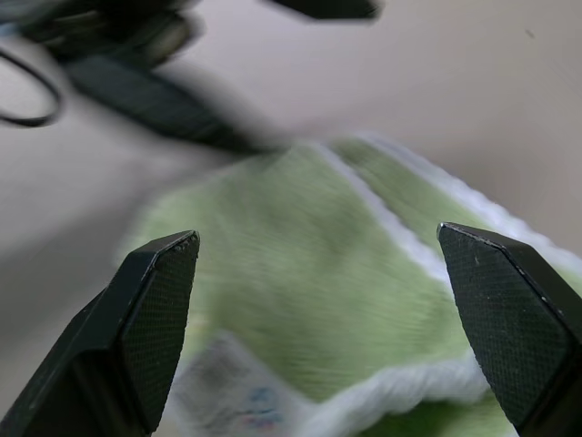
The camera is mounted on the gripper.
- straight-line distance the surface at column 516, row 259 to the surface at column 530, row 303: 1.0 centimeters
- estimated depth of the surface at column 530, row 303: 6.5 centimeters
- viewer distance to the surface at column 96, row 305: 6.4 centimeters
- nearer the camera, the surface at column 440, row 228 or the surface at column 516, row 259: the surface at column 516, row 259
- the surface at column 548, row 293 z distance from camera: 6.4 centimeters
- the surface at column 165, row 361 depth (from camera): 7.5 centimeters
